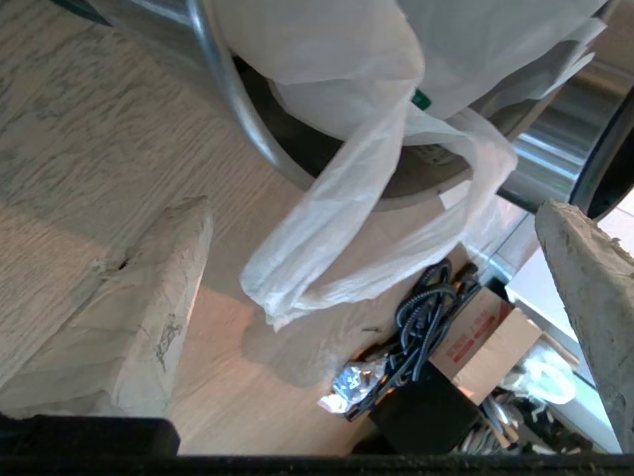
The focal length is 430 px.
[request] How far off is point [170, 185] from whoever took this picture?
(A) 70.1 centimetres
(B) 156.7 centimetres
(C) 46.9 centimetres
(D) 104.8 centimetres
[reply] (C) 46.9 centimetres
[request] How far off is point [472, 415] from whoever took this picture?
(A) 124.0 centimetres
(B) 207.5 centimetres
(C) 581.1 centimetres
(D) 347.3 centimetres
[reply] (A) 124.0 centimetres
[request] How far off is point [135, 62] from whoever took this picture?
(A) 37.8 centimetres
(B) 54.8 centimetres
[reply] (A) 37.8 centimetres
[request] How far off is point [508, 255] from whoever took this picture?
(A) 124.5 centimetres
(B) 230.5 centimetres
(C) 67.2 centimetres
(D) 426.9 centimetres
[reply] (A) 124.5 centimetres
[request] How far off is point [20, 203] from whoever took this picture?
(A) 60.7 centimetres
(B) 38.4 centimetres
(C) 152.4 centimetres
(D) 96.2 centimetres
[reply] (B) 38.4 centimetres
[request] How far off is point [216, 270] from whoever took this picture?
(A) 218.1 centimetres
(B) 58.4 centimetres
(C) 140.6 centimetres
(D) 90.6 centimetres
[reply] (B) 58.4 centimetres
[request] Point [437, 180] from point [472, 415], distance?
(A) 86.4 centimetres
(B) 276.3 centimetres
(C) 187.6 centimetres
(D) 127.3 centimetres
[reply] (D) 127.3 centimetres
